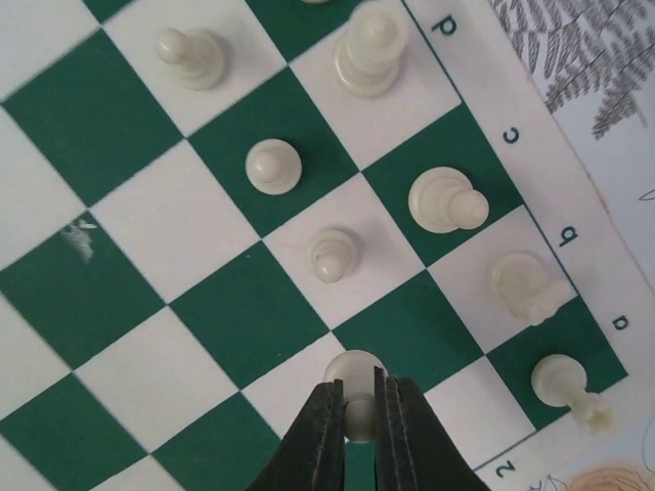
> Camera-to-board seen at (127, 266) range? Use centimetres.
Around 14 cm.
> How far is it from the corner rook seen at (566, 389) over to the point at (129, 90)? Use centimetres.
Around 16 cm.
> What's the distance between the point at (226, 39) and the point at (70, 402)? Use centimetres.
Around 12 cm.
